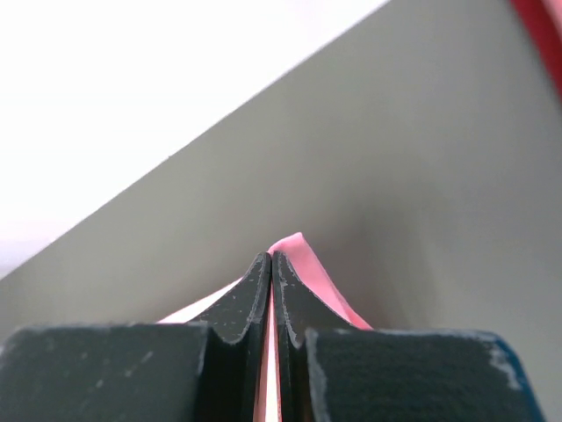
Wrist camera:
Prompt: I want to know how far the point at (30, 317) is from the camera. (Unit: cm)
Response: 42.9 centimetres.

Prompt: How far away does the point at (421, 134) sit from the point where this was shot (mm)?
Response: 207 millimetres.

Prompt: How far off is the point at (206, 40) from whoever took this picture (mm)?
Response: 226 millimetres.

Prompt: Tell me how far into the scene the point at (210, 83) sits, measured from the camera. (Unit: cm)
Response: 26.1 centimetres.

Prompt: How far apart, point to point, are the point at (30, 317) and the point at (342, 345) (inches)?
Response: 20.6 inches.

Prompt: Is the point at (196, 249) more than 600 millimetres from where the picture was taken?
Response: No.

